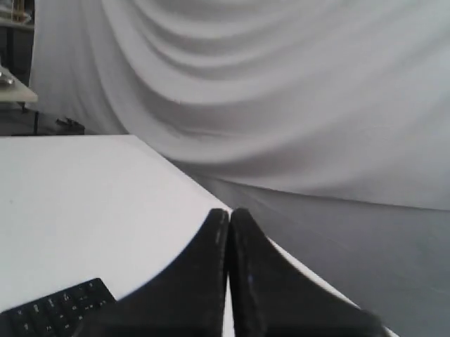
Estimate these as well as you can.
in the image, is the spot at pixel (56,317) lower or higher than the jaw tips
Lower
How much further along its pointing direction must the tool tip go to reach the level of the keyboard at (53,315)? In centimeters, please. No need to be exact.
26 centimeters
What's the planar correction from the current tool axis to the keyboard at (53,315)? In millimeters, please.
Left 221 millimeters / down 282 millimeters
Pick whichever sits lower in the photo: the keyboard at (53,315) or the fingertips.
The keyboard at (53,315)
